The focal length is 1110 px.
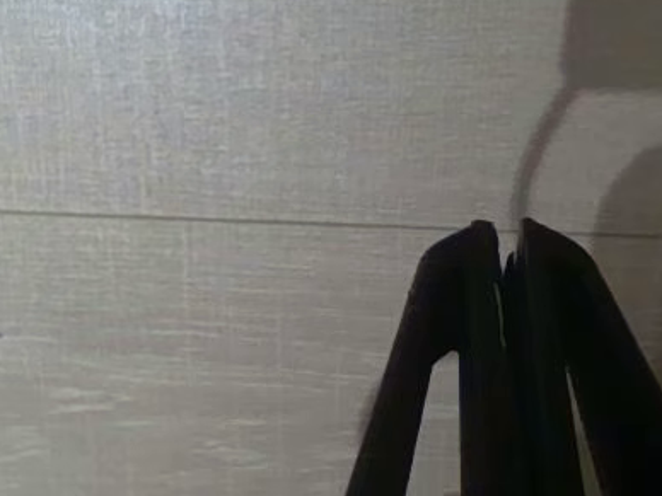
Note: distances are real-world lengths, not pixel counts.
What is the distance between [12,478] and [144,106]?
7.18 inches

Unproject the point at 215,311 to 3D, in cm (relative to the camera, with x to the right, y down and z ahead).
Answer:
(-4.6, 2.6, 46.1)

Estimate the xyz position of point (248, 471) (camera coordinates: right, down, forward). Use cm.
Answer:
(-3.5, 9.7, 48.8)

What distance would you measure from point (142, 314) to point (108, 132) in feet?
0.252

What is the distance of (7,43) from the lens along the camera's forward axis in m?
0.428

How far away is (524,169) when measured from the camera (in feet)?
1.411

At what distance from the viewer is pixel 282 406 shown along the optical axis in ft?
1.557

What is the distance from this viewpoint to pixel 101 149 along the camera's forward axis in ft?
1.443

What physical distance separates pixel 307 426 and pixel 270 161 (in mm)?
118

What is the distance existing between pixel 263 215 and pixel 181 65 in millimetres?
65

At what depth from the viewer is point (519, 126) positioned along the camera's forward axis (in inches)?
16.73

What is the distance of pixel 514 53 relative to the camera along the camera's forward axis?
0.415 m

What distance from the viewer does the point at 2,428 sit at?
1.607 feet

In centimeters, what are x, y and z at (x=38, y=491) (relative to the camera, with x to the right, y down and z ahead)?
(-12.8, 10.8, 50.1)

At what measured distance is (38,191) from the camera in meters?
0.448

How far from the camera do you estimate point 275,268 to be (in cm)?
45.2
